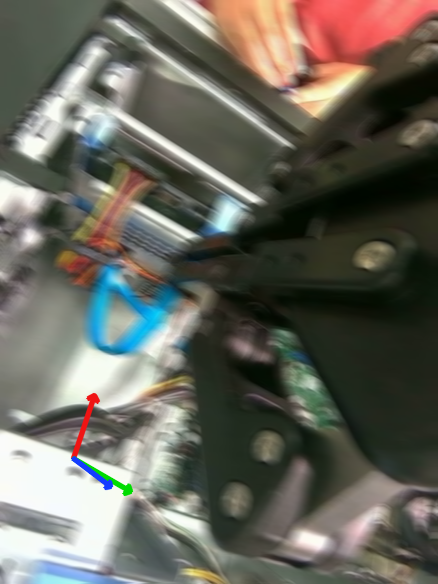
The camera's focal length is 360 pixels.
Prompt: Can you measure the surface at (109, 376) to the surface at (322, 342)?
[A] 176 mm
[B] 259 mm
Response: B

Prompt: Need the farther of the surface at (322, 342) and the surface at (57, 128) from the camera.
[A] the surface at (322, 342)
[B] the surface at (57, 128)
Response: B

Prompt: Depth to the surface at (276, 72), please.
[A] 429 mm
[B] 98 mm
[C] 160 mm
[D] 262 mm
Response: A

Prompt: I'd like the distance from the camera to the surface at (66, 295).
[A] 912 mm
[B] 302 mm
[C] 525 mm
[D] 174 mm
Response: B

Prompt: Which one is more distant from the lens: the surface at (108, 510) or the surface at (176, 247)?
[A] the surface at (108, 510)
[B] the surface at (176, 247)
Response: B

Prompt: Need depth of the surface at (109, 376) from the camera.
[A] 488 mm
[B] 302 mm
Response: B

